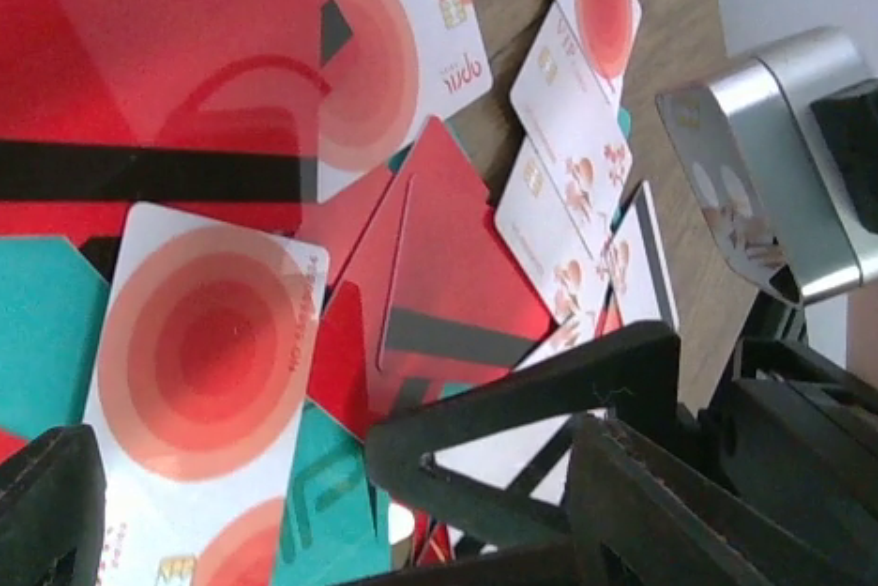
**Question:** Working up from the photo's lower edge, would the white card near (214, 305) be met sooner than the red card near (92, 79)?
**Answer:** Yes.

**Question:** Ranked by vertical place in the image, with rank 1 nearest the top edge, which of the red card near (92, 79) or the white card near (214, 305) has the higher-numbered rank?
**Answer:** The white card.

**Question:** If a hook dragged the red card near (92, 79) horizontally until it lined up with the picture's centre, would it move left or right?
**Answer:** Right.

